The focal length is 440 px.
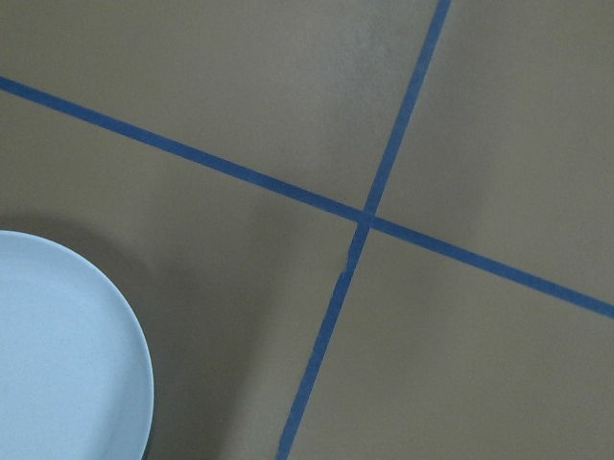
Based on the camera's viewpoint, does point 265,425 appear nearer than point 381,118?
Yes

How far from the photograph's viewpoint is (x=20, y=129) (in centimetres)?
33.9

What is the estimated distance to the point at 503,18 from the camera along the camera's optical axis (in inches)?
14.24

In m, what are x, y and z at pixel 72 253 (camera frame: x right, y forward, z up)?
(-0.163, 0.306, -0.017)

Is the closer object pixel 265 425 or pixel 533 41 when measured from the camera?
pixel 265 425

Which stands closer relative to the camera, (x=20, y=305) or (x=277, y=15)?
(x=20, y=305)

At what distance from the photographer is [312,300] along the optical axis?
13.26 inches

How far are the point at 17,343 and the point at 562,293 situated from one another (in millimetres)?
414

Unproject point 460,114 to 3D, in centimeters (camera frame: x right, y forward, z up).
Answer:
(12.1, 35.4, 9.1)

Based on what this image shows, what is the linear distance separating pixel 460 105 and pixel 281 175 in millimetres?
153

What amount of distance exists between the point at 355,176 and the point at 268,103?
0.09 m

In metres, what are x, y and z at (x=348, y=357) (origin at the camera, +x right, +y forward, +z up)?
(0.031, 0.334, -0.098)

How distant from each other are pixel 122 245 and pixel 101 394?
0.11m

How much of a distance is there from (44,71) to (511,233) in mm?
386

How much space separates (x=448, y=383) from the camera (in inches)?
13.21

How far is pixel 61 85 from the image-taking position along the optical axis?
0.34 m

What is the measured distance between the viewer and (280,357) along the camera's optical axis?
332mm

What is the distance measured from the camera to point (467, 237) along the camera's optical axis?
0.35 meters

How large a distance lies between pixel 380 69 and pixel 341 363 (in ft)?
0.76

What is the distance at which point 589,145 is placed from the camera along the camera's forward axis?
1.168 feet

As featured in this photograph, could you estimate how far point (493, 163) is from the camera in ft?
1.15
